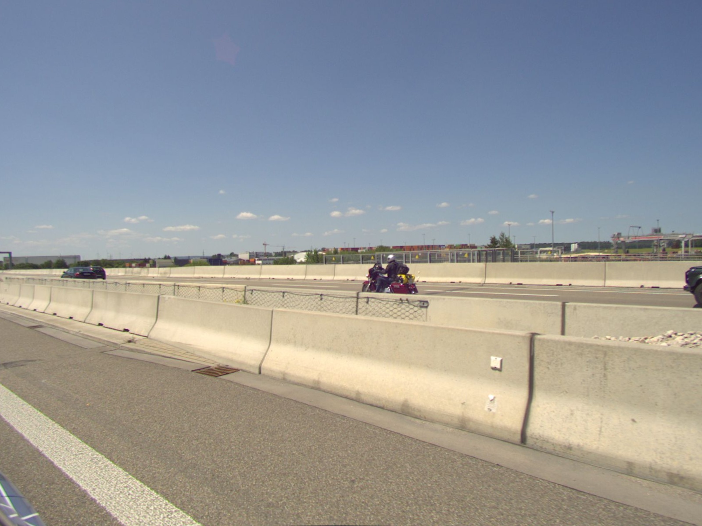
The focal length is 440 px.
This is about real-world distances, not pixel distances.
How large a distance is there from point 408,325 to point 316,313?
2.17 metres

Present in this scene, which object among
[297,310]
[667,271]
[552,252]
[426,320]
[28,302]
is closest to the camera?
[426,320]

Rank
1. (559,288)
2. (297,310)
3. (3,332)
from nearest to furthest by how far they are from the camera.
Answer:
1. (297,310)
2. (3,332)
3. (559,288)

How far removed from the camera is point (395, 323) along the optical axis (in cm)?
740

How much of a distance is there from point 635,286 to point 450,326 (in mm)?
17910

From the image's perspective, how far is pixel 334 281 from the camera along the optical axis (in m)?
33.1

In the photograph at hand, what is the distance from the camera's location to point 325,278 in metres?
33.8

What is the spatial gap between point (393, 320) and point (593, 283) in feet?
59.1

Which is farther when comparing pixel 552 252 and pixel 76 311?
pixel 552 252

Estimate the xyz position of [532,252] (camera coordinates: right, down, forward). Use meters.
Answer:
(18.90, -1.09, 45.94)

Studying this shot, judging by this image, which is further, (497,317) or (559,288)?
(559,288)

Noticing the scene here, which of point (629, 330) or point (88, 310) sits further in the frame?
point (88, 310)

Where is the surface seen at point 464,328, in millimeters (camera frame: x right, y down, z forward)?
(1698, 945, 6608)

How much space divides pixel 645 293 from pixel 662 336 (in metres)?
17.6

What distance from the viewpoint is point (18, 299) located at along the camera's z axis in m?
15.4

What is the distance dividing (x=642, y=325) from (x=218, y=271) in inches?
1666

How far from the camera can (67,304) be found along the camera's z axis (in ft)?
38.6

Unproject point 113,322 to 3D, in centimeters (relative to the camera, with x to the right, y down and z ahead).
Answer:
(-512, 125, 935)

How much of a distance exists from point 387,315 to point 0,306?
16807mm

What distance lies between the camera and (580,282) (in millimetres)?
22018

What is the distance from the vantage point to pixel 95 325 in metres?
9.95

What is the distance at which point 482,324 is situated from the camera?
6.40 meters

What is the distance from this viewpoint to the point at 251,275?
40.2 meters
